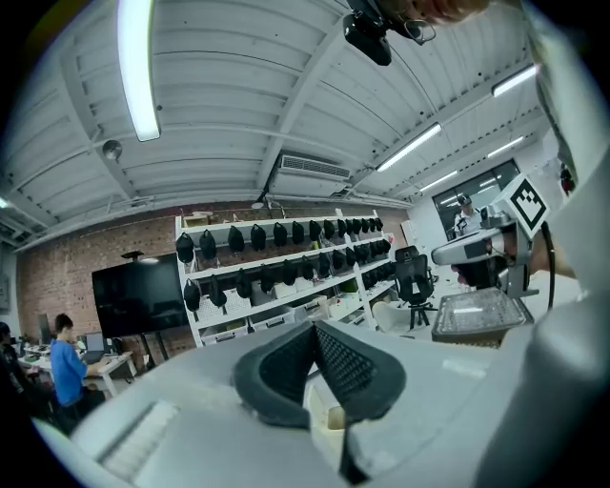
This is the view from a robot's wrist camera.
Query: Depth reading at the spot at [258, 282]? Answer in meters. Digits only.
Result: 1.3
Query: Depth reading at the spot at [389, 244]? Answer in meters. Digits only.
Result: 2.2
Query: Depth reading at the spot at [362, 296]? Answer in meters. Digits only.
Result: 1.8
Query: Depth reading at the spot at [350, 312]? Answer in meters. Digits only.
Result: 1.7
